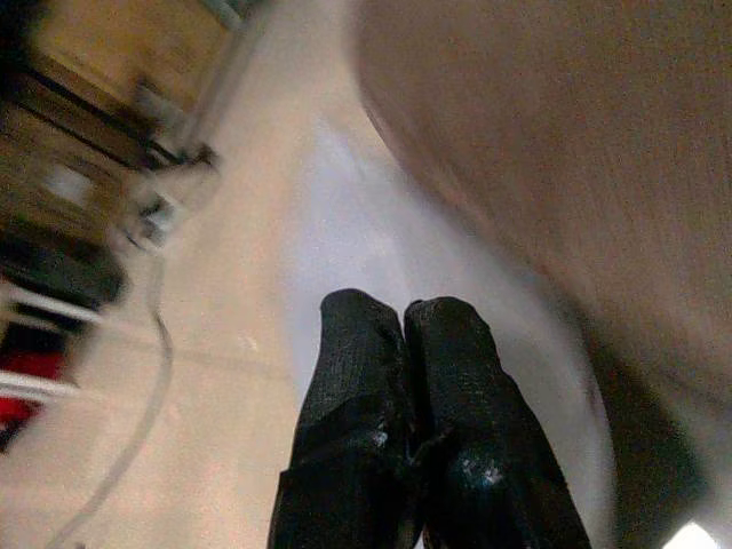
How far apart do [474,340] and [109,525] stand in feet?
3.33

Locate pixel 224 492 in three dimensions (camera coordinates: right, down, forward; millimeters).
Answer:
(-222, 337, 703)

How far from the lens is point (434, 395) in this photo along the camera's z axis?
0.07m

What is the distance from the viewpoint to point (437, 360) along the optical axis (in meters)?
0.07

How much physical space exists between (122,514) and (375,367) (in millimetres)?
983

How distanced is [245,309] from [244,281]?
0.198 feet

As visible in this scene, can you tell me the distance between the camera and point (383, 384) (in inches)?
2.48

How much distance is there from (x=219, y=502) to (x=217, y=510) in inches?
0.43

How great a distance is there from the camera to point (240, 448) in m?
0.72

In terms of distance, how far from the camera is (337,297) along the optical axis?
8.1 cm

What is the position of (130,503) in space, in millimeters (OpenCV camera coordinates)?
(-434, 418, 829)

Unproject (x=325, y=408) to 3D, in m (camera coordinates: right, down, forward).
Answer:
(-0.006, 0.018, 0.062)

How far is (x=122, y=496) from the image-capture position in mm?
849

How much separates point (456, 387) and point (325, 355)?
2.0 cm

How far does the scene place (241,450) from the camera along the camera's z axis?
714 millimetres

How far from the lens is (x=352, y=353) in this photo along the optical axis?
68mm

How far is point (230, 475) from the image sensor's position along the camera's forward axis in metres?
0.71
